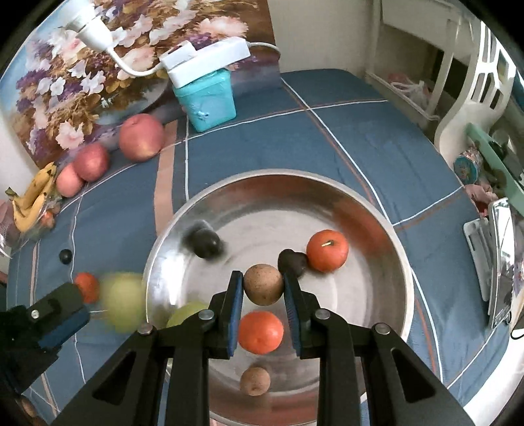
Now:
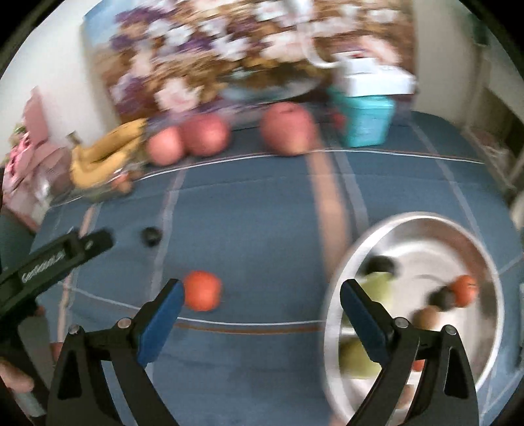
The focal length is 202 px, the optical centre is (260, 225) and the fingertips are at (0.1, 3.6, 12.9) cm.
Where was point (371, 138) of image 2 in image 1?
[216, 116]
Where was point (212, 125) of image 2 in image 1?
[91, 154]
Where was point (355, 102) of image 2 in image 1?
[185, 91]
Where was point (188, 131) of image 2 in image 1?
[77, 165]
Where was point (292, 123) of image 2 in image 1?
[135, 133]
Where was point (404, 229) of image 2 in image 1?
[223, 197]
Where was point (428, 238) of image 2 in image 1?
[267, 199]
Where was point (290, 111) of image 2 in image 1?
[135, 123]
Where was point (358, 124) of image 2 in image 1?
[196, 109]
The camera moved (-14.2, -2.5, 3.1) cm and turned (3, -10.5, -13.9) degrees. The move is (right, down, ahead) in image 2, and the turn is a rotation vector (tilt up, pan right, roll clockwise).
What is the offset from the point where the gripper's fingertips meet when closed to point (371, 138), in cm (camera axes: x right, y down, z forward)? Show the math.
Match in image 1: (216, 116)
Lens distortion: too large to triangulate
Depth by eye: about 25.0 cm
Right of the camera: about 16.7 cm
Down from the camera: about -13.1 cm
From the fingertips = (right, down, depth) - fingertips = (16.7, -13.1, 25.0) - (0.1, 3.6, 12.9) = (16.6, -16.7, 12.1) cm
Between the fingers? no
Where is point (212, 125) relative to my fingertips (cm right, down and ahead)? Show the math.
Match in image 1: (91, 154)
Lens distortion: too large to triangulate
Depth by eye: about 26.9 cm
Right of the camera: about -7.2 cm
Down from the camera: about -14.9 cm
From the fingertips = (right, down, depth) - fingertips = (-7.2, -14.9, 26.9) - (0.1, 3.6, 12.9) = (-7.3, -18.5, 14.0) cm
Between the fingers? no
